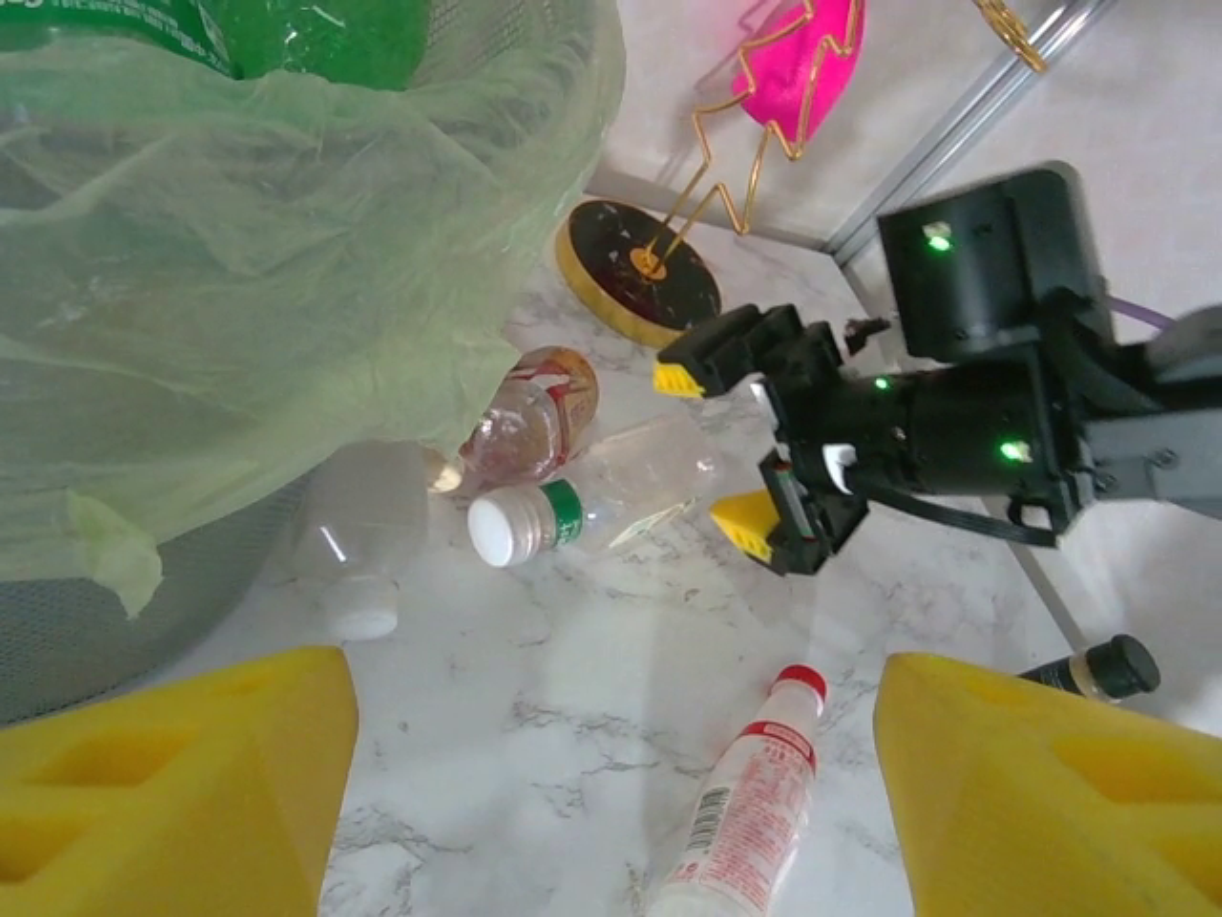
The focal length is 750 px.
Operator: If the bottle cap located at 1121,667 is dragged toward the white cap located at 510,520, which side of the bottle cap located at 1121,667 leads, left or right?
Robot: left
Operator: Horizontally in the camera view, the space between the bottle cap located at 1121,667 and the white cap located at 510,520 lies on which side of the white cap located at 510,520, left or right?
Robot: right
